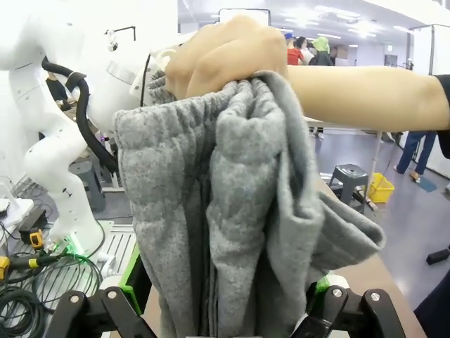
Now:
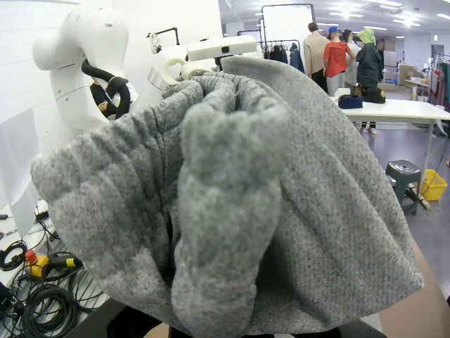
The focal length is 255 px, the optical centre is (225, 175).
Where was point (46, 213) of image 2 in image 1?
[4, 211]
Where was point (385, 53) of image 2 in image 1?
[337, 61]
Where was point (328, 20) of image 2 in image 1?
[282, 26]
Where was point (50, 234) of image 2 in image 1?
[9, 234]
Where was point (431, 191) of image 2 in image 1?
[378, 193]
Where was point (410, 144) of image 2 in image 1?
[358, 149]
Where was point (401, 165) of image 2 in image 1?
[349, 169]
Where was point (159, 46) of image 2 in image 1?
[115, 44]
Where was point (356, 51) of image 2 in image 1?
[309, 58]
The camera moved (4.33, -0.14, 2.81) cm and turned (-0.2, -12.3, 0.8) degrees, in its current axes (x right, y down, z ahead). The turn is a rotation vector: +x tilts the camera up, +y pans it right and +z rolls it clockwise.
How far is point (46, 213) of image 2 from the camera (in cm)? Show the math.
Same point in image 1: (4, 211)
Lens distortion: too large to triangulate
Estimated depth ≈ 88.7 cm
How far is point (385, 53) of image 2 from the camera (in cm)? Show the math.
Same point in image 1: (337, 61)
Lens distortion: too large to triangulate
Estimated depth ≈ 516.7 cm
